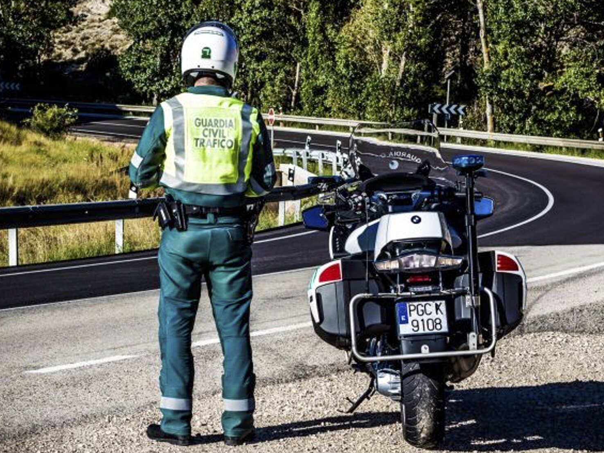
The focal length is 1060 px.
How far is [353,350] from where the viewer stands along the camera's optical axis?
540 centimetres

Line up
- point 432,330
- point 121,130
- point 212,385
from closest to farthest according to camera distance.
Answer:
point 432,330 → point 212,385 → point 121,130

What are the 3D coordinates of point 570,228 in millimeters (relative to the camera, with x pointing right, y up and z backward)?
(4469, -27, -17681)

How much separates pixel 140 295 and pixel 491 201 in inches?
209

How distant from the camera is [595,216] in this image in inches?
774

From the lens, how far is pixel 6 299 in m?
11.1

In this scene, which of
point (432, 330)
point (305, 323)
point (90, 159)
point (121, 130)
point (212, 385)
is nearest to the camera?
point (432, 330)

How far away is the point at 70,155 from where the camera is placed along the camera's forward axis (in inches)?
1376

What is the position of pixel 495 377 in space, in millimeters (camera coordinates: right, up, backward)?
(1322, -1030, -7241)

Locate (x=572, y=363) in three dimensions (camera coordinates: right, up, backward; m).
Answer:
(1.96, -0.99, -7.68)

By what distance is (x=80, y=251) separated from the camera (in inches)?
636

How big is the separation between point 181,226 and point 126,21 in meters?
70.6

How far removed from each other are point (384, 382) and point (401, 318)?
47 cm

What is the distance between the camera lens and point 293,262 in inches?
544

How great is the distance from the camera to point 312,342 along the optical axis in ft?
27.4

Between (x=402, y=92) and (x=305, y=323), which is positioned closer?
(x=305, y=323)

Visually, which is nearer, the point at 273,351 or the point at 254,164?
the point at 254,164

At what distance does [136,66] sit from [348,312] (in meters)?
65.5

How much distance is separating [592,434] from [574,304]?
13.0 feet

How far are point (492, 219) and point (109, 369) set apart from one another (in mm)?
12835

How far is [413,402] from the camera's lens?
541 centimetres

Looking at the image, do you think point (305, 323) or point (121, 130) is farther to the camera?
point (121, 130)

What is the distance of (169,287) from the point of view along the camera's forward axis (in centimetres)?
572
